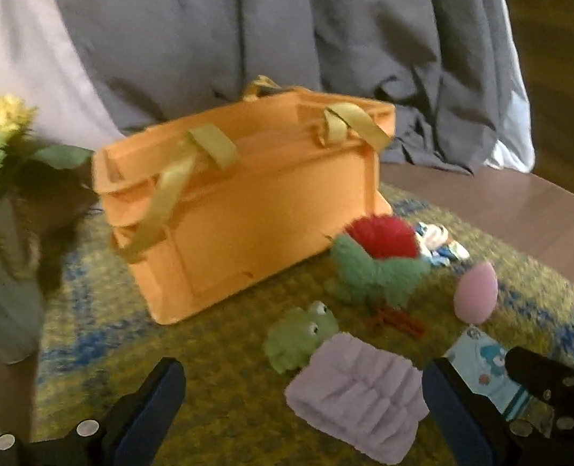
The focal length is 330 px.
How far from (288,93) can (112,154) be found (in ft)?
0.804

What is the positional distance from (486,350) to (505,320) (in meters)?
0.076

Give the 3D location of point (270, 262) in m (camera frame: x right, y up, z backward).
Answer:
(-0.016, -0.028, -0.318)

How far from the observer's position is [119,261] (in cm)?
37.6

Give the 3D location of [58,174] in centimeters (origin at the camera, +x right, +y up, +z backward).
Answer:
(-30.6, 8.8, -36.0)

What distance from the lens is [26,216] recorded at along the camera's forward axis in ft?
0.901

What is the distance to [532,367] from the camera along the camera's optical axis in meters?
0.104

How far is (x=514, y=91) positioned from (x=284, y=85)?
42.6 cm

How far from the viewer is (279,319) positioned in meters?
0.274

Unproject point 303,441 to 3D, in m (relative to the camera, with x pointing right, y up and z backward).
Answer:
(0.009, -0.131, -0.178)

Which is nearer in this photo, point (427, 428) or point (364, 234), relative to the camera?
point (427, 428)

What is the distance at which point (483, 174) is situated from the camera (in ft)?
1.660

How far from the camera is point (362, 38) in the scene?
46.5cm

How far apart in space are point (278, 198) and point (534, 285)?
269mm

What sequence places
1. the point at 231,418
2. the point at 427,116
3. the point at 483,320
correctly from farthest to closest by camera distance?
the point at 427,116 → the point at 483,320 → the point at 231,418

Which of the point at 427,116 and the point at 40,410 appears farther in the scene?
the point at 427,116

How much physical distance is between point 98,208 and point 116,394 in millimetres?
316

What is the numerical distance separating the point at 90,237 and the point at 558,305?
55.8cm

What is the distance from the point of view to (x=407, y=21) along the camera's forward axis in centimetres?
41.3

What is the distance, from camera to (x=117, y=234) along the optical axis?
0.229 m

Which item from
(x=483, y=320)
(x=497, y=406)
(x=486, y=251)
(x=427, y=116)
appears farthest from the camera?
(x=427, y=116)

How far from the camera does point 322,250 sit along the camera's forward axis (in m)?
0.337

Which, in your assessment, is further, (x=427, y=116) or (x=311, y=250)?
(x=427, y=116)
